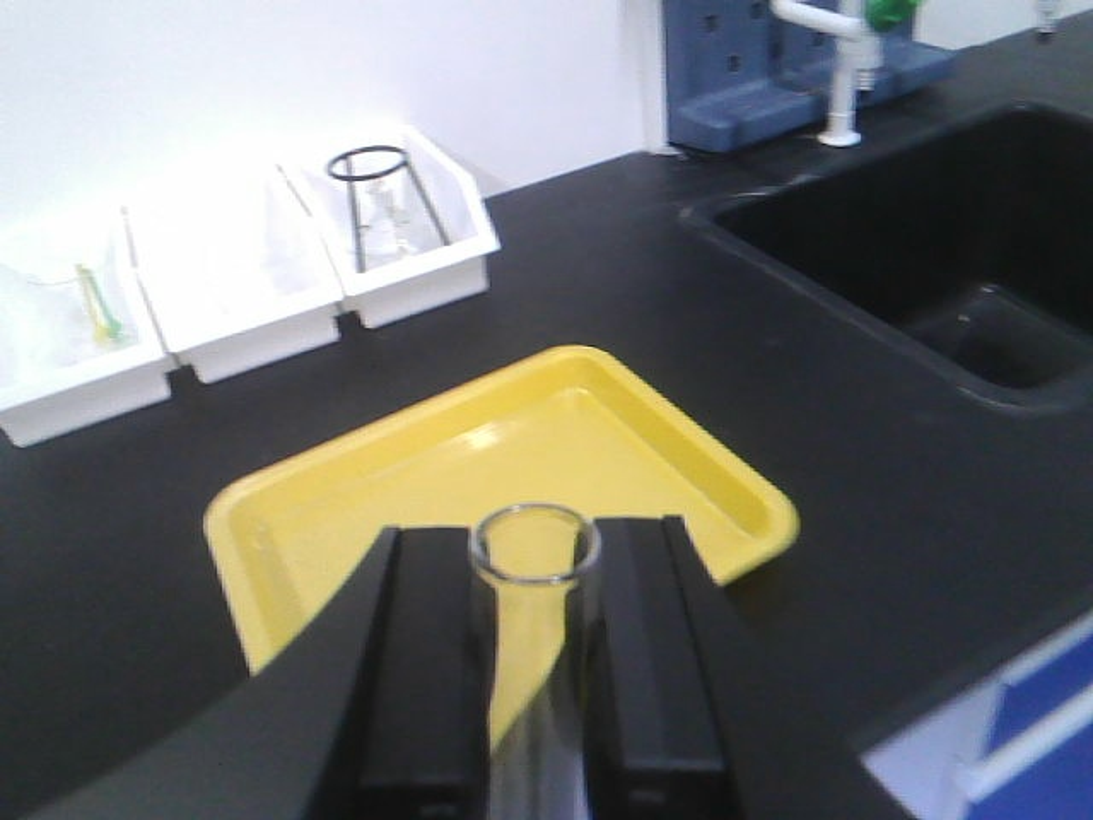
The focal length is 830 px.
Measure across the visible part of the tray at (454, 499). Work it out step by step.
Actual size ≈ 35.5 cm
Edge pixels: (210, 546), (725, 448)
Size in pixels = √((725 − 210)² + (546 − 448)²) = 524 px
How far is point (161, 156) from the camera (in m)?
0.87
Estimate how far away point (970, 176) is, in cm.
108.6
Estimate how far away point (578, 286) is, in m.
0.84
